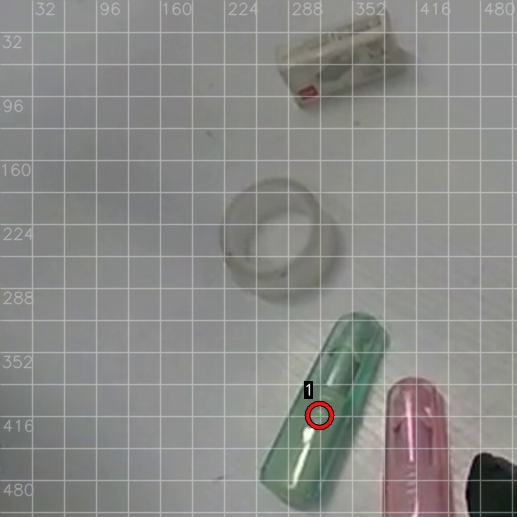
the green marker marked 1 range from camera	0.346 m
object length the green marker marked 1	0.086 m
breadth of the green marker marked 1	0.027 m
